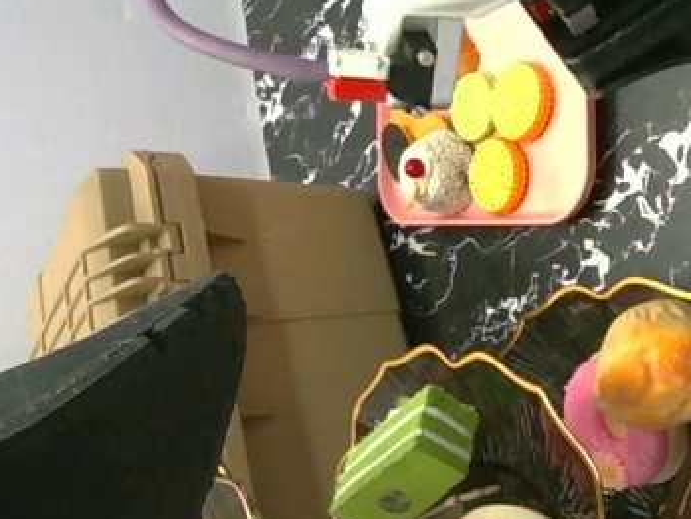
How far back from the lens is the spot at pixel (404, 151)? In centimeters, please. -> 60.6 cm
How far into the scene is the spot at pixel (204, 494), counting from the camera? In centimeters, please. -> 13.9 cm
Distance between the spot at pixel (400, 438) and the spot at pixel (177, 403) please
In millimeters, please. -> 237 mm
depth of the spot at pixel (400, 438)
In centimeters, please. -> 35.2 cm
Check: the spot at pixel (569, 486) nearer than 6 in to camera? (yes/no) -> no
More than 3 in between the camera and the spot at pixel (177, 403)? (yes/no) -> yes
